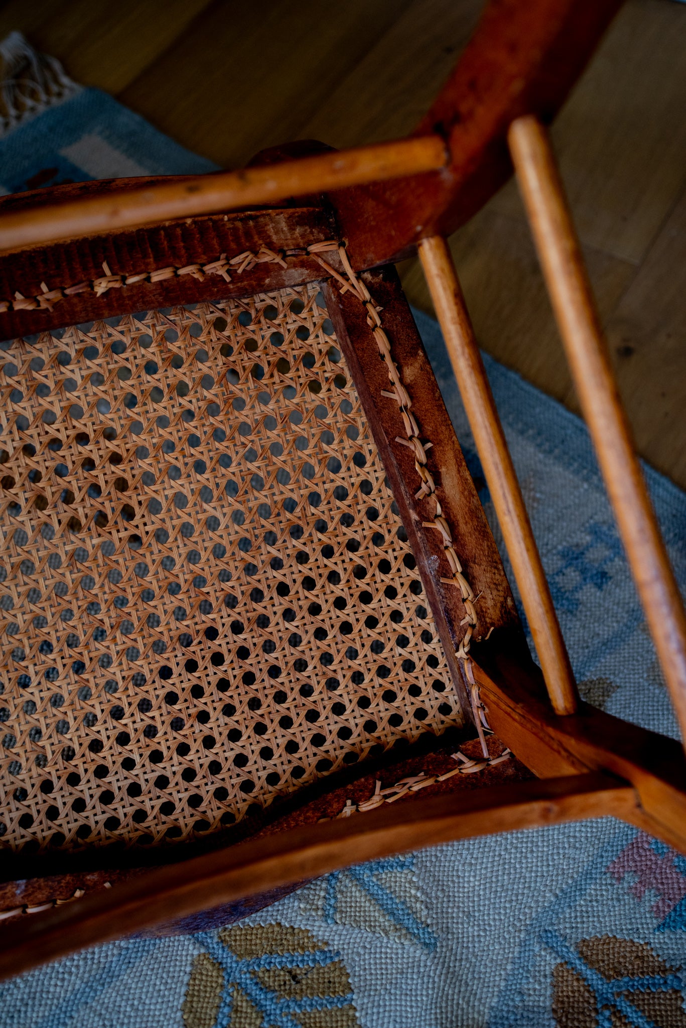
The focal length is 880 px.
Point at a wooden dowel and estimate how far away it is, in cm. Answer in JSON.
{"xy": [501, 474], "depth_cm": 58.5}
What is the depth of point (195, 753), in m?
0.702
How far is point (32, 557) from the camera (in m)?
0.698
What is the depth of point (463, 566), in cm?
69.1
